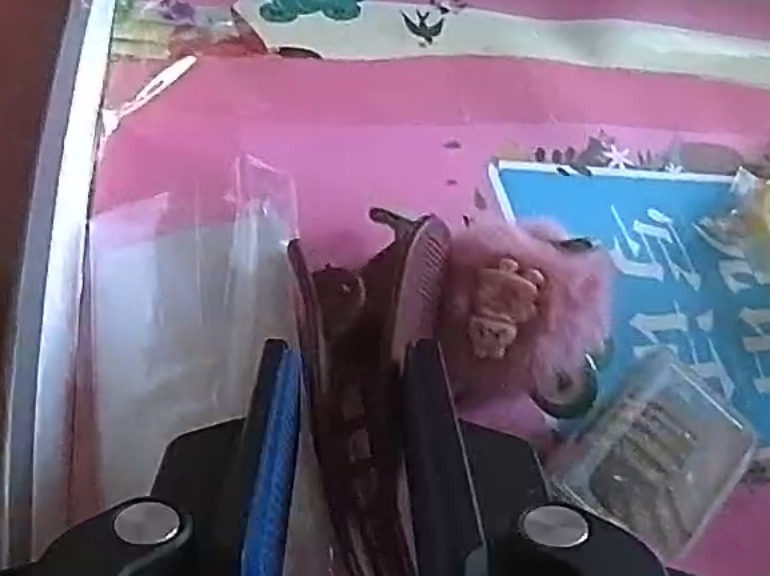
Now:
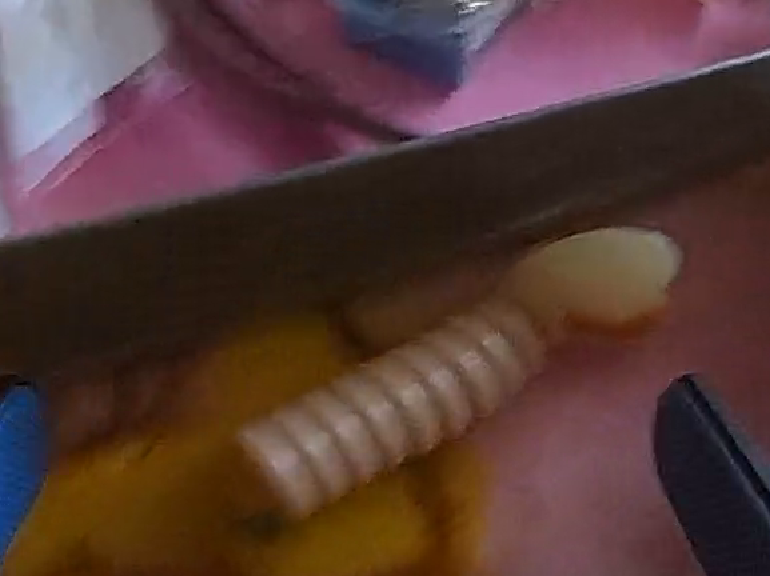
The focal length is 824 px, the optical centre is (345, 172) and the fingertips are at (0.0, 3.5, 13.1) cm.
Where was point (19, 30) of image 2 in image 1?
[129, 421]
